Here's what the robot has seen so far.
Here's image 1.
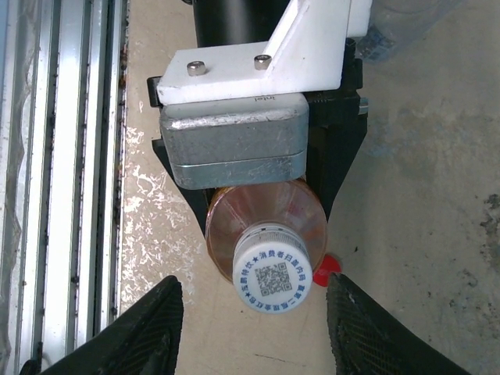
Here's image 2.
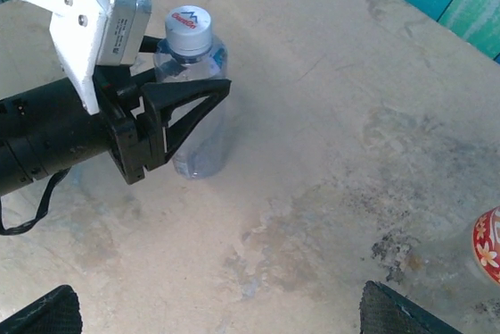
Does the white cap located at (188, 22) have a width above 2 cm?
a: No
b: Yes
b
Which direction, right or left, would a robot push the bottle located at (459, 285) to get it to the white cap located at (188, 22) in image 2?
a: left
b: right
a
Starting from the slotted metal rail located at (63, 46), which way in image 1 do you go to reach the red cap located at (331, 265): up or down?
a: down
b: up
a
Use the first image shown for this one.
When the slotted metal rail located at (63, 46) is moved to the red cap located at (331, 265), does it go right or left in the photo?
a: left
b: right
b
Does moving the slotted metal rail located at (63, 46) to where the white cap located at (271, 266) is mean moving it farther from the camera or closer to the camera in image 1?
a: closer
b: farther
a
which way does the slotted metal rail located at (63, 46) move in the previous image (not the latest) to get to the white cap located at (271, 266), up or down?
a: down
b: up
a
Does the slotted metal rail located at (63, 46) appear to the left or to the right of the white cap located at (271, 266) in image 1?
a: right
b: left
b
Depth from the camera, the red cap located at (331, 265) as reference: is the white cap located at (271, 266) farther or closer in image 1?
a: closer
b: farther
a
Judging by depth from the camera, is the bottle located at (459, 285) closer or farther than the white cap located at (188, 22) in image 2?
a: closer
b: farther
b
